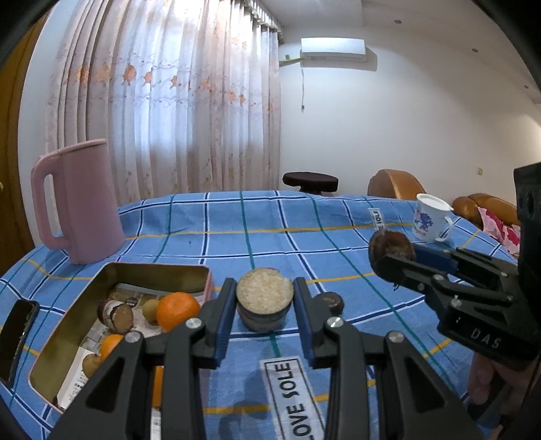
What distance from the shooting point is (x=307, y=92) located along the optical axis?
2.118 meters

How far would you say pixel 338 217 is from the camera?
432 millimetres

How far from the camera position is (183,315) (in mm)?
169

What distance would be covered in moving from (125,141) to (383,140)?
8.379 feet

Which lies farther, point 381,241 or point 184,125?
point 184,125

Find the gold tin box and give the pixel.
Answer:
(85,305)

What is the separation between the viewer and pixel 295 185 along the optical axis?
2065 mm

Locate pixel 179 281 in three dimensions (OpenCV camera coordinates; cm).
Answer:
(-10.1, 5.9, 22.8)

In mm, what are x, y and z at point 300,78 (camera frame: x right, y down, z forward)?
(455, -1930, 2066)

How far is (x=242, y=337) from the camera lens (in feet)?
0.612

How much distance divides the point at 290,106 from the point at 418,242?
2.464 m

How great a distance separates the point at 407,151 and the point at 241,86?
2.029m

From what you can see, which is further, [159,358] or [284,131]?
[284,131]

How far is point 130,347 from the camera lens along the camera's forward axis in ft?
0.185

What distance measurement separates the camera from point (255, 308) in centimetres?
10.5

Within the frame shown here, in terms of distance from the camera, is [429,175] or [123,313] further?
[429,175]

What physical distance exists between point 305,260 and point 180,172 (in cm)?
116.7

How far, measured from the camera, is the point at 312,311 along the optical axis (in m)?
0.086
